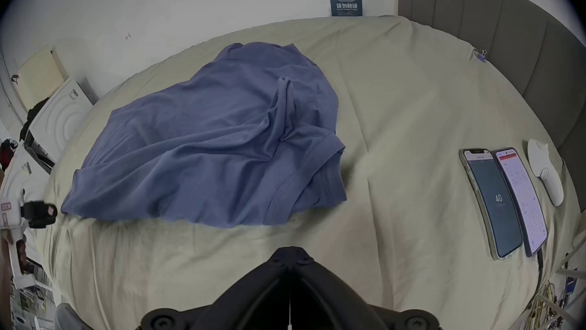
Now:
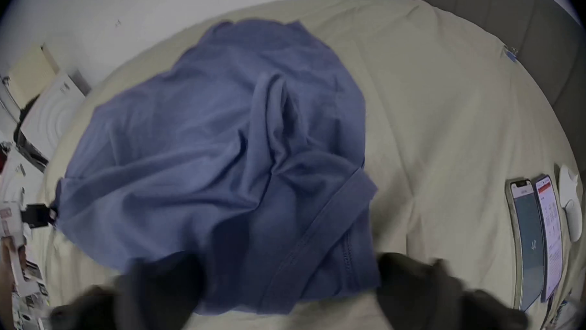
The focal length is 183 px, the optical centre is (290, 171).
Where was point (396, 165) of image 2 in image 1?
[358, 137]
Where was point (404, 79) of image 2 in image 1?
[371, 84]
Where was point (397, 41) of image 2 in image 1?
[371, 56]
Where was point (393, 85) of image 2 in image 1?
[361, 88]
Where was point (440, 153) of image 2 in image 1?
[394, 130]
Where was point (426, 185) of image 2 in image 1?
[381, 149]
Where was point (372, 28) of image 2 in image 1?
[352, 48]
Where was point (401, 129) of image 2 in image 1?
[364, 116]
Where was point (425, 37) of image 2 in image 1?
[397, 50]
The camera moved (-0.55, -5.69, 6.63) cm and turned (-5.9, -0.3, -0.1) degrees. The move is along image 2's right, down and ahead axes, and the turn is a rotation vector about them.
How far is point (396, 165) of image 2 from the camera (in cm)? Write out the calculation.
In image 1: (358, 137)
Lens distortion: too large to triangulate
Depth by eye ≈ 13.7 cm
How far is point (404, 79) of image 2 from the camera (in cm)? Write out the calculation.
In image 1: (371, 84)
Lens distortion: too large to triangulate
Depth by eye ≈ 18.1 cm
